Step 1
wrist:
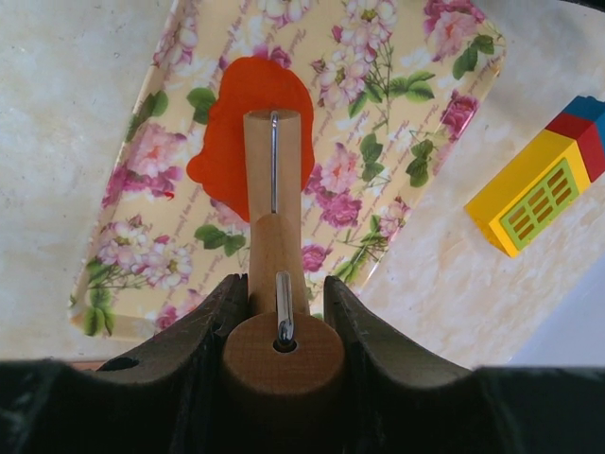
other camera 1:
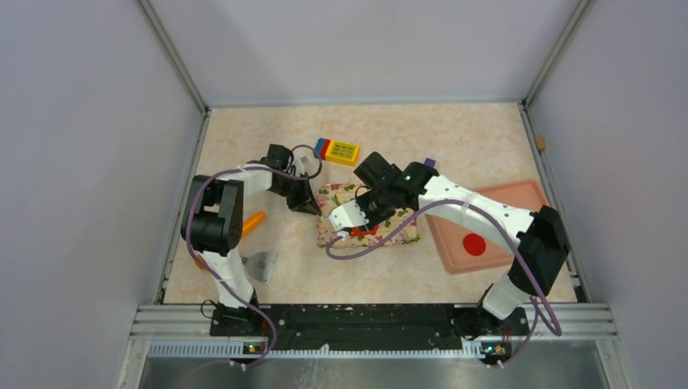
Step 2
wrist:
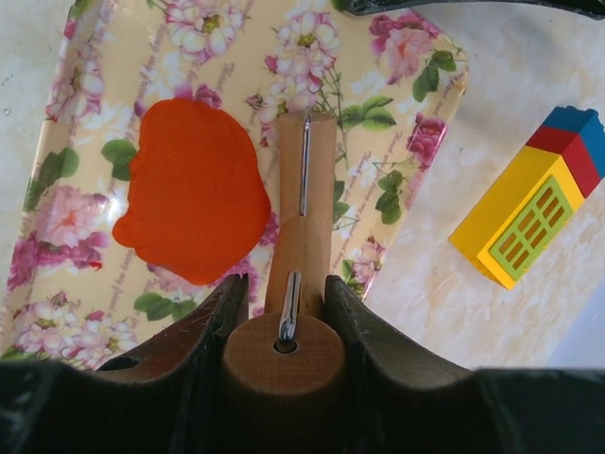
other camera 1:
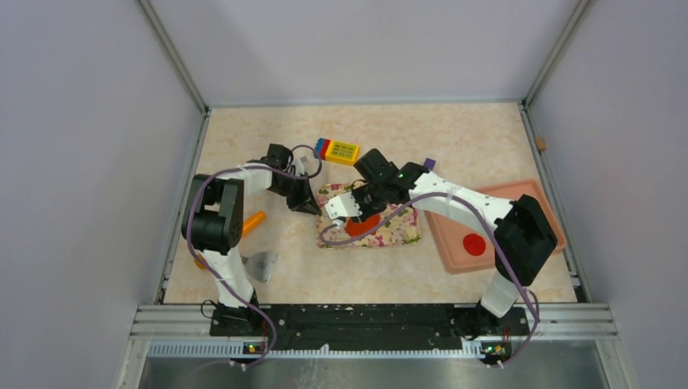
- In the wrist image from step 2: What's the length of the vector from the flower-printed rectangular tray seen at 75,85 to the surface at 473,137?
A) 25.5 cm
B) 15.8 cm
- A
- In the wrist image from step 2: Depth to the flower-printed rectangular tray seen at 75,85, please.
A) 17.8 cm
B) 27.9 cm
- A
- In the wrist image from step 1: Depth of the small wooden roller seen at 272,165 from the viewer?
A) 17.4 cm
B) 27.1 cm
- A
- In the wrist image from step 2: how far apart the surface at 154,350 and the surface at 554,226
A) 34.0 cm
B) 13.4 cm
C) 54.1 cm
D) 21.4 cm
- A
